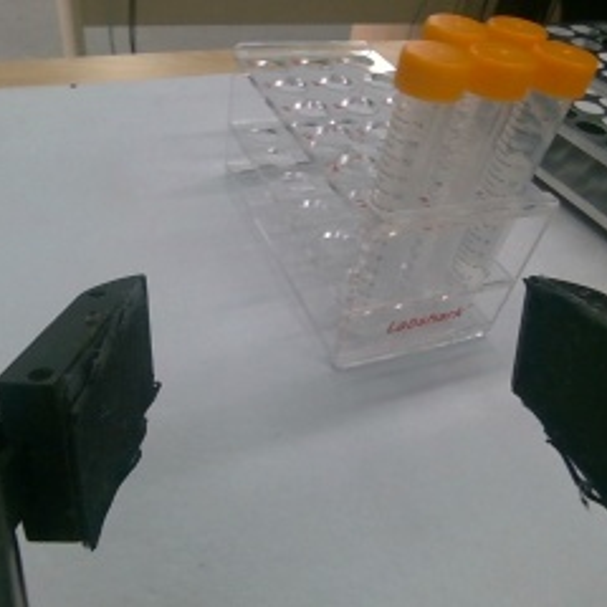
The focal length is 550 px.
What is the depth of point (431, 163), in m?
0.188
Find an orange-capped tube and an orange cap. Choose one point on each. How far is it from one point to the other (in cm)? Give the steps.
Orange-capped tube: at (451, 29), depth ≈ 17.4 cm
Orange cap: at (433, 64), depth ≈ 16.0 cm
Offset across the image ≈ 2.0 cm
Depth offset = 17.4 - 16.0 = 1.4 cm
Straight-line distance = √(offset across the image² + depth offset²) = √(2.0² + 1.4²) = 2.4 cm
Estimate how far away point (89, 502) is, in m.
0.071
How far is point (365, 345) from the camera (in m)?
0.222
